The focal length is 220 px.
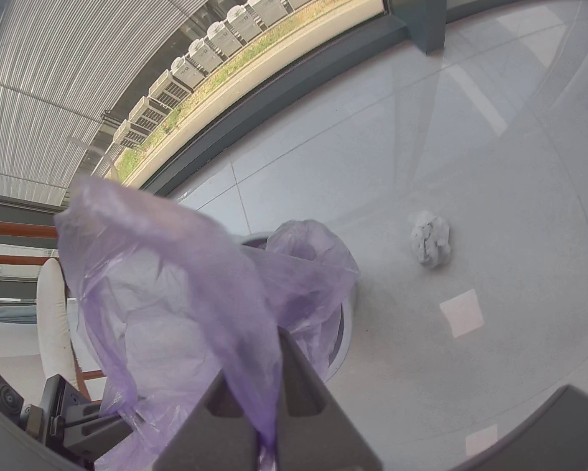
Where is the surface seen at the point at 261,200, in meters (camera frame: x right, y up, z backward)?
(-0.086, 0.092, -0.566)

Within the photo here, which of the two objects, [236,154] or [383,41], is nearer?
[383,41]

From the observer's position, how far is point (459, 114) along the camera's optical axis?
37.6 centimetres

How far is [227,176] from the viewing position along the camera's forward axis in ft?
2.040

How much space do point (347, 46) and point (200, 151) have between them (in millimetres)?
521

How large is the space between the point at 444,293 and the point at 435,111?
0.381 metres

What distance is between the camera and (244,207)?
0.588m

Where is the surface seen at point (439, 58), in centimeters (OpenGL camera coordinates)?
(37.7, 42.5, -38.7)

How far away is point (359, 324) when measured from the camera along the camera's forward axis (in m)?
0.439

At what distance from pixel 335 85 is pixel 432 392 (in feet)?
2.439

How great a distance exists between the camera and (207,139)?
608mm

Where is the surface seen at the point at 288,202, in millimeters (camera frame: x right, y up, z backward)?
(-13, 82, -534)

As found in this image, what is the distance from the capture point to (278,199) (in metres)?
0.545

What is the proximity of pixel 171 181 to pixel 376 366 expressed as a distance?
803mm

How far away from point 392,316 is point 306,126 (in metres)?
0.485

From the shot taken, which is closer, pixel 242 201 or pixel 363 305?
pixel 363 305

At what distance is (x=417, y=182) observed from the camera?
41.4 cm

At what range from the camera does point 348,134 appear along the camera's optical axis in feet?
1.575

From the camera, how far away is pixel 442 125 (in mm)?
392

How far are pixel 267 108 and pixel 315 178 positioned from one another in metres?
0.240
